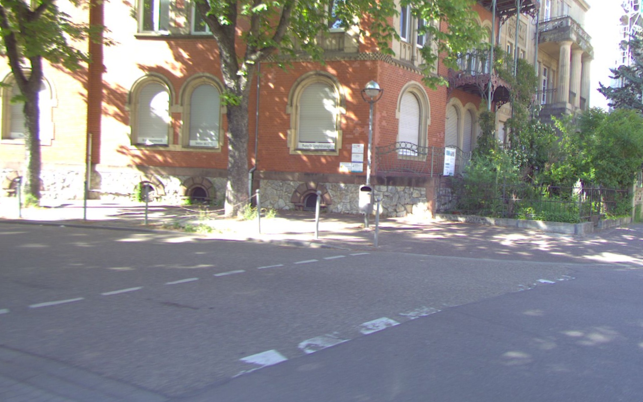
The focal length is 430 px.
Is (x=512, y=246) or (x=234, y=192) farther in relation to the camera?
(x=234, y=192)

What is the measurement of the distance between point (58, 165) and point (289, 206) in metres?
8.83

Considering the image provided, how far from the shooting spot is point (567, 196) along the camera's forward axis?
576 inches

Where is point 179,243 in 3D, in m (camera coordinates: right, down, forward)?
(-2.72, 0.79, 8.42)

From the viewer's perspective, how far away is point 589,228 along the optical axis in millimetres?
11874

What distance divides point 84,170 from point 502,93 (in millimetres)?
17730

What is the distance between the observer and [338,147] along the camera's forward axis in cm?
1453

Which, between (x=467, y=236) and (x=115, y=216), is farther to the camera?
(x=115, y=216)

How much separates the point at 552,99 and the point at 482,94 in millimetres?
9983

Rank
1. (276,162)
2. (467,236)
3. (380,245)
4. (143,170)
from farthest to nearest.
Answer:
1. (143,170)
2. (276,162)
3. (467,236)
4. (380,245)

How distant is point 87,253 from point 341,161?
8815 millimetres

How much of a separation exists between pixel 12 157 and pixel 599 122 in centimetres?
2454

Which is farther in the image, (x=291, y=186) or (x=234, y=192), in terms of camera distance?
(x=291, y=186)

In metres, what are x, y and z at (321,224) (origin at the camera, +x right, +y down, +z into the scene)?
(0.01, 0.59, 11.23)

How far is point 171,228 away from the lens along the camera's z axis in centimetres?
1034

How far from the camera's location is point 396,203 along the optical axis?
13838mm

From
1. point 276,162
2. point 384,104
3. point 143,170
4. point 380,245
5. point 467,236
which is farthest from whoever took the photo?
point 143,170

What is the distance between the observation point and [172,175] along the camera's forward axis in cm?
1627

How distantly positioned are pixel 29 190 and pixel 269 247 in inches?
369

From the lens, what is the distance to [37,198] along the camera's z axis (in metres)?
13.5

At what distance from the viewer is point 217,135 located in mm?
16133

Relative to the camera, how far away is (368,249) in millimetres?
8646

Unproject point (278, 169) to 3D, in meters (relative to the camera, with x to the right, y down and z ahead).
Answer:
(-1.50, -1.08, 15.20)
